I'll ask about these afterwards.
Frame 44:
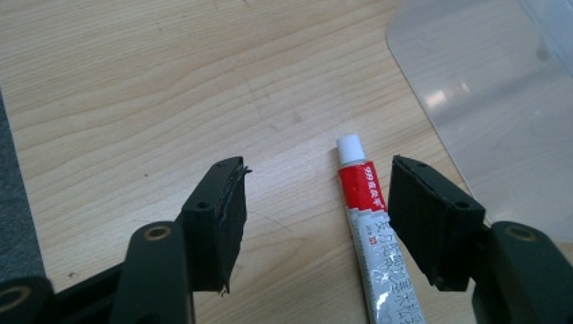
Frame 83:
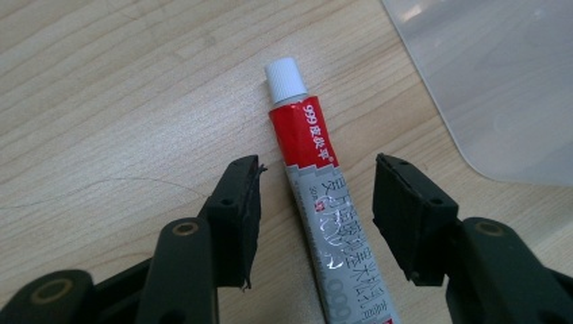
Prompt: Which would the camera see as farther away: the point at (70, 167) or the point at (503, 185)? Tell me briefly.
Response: the point at (503, 185)

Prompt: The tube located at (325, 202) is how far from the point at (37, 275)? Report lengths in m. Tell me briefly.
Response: 0.123 m

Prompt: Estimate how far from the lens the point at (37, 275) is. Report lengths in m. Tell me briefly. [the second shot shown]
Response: Around 0.121 m.

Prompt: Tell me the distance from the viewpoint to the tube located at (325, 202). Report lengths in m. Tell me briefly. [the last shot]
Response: That's 0.117 m.

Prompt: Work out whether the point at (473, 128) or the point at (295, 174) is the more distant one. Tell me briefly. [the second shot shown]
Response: The farther one is the point at (473, 128).

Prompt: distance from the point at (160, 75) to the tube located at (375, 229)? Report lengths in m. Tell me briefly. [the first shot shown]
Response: Approximately 0.167 m.

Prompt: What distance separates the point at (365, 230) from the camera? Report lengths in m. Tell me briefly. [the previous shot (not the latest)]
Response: Roughly 0.160 m from the viewpoint.

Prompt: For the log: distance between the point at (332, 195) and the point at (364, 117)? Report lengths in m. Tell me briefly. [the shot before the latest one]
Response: My estimate is 0.057 m.

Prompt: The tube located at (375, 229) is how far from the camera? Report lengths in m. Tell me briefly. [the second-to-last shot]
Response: Depth: 0.159 m.

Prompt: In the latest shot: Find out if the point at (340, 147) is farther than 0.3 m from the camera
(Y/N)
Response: N

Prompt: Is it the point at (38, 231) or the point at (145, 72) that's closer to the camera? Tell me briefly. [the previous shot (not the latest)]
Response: The point at (38, 231) is closer.

